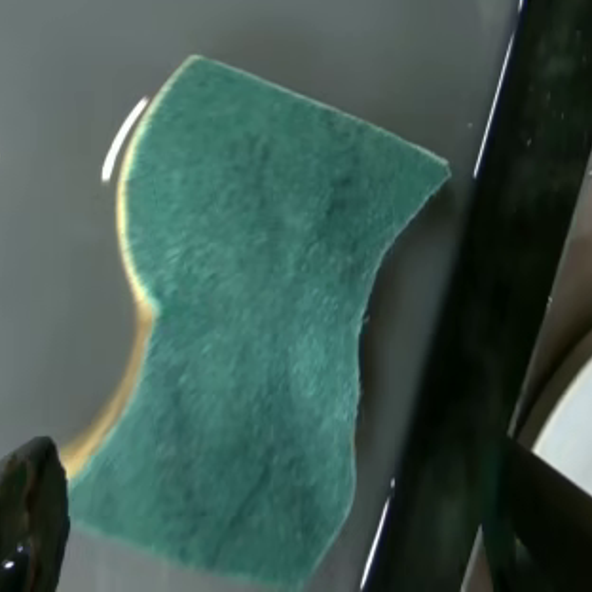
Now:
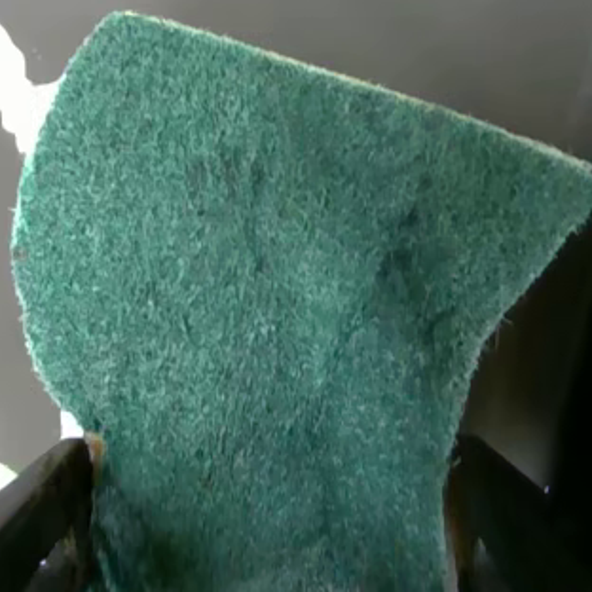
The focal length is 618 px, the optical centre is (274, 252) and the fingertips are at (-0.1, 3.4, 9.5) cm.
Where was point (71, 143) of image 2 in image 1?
[168, 124]
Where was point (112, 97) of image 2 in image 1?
[192, 102]
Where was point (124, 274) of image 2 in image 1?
[190, 199]
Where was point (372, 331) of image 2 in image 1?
[323, 244]
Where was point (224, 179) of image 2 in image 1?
[248, 151]
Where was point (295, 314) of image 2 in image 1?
[280, 232]
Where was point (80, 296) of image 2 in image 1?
[164, 211]
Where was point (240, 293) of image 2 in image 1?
[251, 217]
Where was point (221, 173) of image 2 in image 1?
[246, 148]
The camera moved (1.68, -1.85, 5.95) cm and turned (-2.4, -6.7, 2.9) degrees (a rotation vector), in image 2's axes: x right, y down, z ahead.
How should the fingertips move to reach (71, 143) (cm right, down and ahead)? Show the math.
Match in image 1: (168, 124)
Lens distortion: small
Without the rotation = (168, 124) rotated by (2.4, 6.7, -2.9) degrees = (234, 102)
Shift in x = 234 - 71 = 163 px
Pixels from centre = 234 - 274 = -40 px
Depth = (focal length * move right - pixels from centre * move ahead) / shift = (618 * 1.68 - (-40) * 5.95) / 163 = (1038.24 - (-238)) / 163 = 1276.24 / 163 = 7.8 cm
Right of the camera = (x - centre x) * depth / focal length = (71 - 274) * 7.8 / 618 = -2.6 cm
Down from the camera = (y - centre y) * depth / focal length = (143 - 252) * 7.8 / 618 = -1.4 cm
Offset = (right, down, depth) - fingertips = (-2.6, -1.4, 7.8) - (-0.1, 3.4, 9.5) = (-2.5, -4.8, -1.7) cm
Between the fingers? no
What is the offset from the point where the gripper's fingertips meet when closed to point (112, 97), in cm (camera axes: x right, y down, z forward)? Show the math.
Match in image 1: (192, 102)
Lens distortion: small
Without the rotation = (192, 102) rotated by (2.4, 6.7, -2.9) degrees = (256, 78)
Shift in x = 256 - 112 = 144 px
Pixels from centre = 256 - 274 = -18 px
Depth = (focal length * move right - pixels from centre * move ahead) / shift = (618 * 1.68 - (-18) * 5.95) / 144 = (1038.24 - (-107.1)) / 144 = 1145.34 / 144 = 8.0 cm
Right of the camera = (x - centre x) * depth / focal length = (112 - 274) * 8.0 / 618 = -2.1 cm
Down from the camera = (y - centre y) * depth / focal length = (97 - 252) * 8.0 / 618 = -2.0 cm
Offset = (right, down, depth) - fingertips = (-2.1, -2.0, 8.0) - (-0.1, 3.4, 9.5) = (-2.0, -5.4, -1.5) cm
Between the fingers? no
